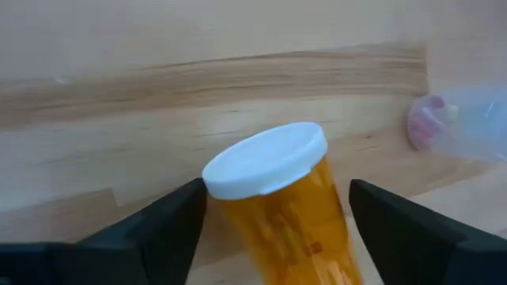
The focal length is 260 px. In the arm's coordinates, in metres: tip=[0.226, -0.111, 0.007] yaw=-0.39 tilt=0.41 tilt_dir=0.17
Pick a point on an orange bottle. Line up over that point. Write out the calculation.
Orange bottle: at (281, 194)
Where the gripper would land: (279, 189)
Error right in the image ≈ -0.010 m
Error up in the image ≈ 0.007 m
Image right, in the arm's axes = (cos(yaw), sin(yaw)) = (cos(-0.39), sin(-0.39)) = (0.925, -0.380)
Image up, in the arm's axes = (-sin(yaw), cos(yaw)) = (0.380, 0.925)
Move = error right × image right + error up × image up = -0.010 × (0.925, -0.380) + 0.007 × (0.380, 0.925) = (-0.007, 0.010) m
Target = tip + move = (0.226, -0.111) + (-0.007, 0.010) = (0.219, -0.101) m
Distance to move = √((-0.007)² + 0.010²) = 0.012 m
Already lined up (within 0.02 m)? 0.012 < 0.02, so yes
